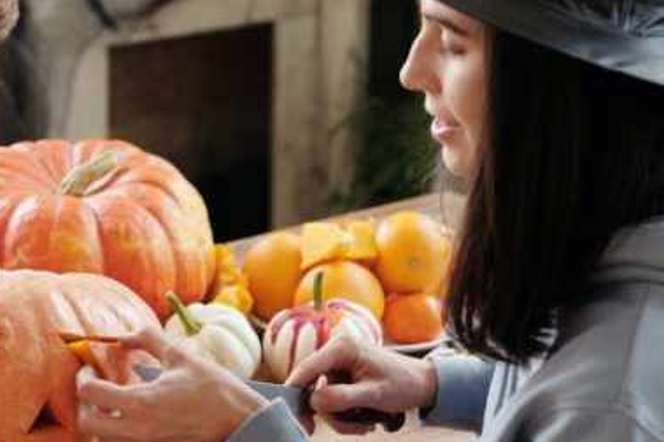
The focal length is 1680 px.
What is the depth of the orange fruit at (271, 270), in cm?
193.9
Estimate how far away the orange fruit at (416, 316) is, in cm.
188.4
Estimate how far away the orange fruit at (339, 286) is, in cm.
188.3
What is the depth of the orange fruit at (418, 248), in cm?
192.7
